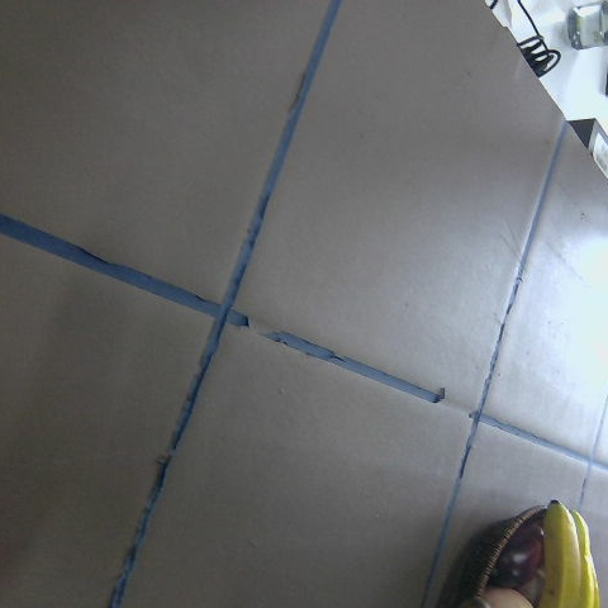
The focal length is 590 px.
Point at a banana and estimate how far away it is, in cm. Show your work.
Pixel: (561, 544)
Edge pixels: (544, 554), (579, 554)
Span in pixels = 579 - 544 = 35 px
Actual span: about 4.2 cm
Depth = focal length * actual span / span in pixels = 590 * 4.2 / 35 = 70.8 cm
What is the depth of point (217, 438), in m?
0.43
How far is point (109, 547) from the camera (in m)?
0.38
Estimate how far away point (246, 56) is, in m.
0.41
